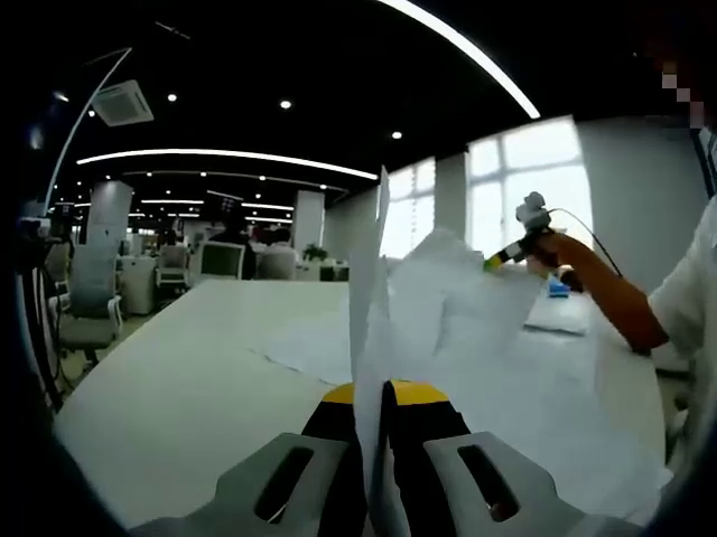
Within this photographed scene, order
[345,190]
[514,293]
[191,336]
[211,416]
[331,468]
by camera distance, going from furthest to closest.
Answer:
[345,190] > [514,293] > [191,336] > [211,416] > [331,468]

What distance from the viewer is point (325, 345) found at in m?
0.302

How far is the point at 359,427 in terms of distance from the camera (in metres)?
0.076

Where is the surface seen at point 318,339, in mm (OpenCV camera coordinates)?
(-88, 100, 322)

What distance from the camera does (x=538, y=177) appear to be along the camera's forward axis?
2.168 metres

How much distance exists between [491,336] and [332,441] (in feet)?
1.210

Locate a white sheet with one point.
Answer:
[369, 280]

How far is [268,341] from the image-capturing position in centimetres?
28.7

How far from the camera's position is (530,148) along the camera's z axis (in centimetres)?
220.5

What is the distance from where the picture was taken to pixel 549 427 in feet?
0.377

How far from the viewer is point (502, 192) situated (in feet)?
8.542

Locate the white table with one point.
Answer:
(169, 382)

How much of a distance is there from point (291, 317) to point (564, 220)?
2.684m

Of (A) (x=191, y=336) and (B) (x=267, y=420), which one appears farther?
(A) (x=191, y=336)

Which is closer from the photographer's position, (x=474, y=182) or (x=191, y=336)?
(x=191, y=336)

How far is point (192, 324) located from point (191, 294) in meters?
0.294

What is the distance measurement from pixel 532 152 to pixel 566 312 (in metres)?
2.634

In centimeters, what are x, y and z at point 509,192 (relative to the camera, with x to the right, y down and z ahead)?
(161.5, -96.3, 253.4)

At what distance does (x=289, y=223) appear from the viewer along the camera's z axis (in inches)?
246.24
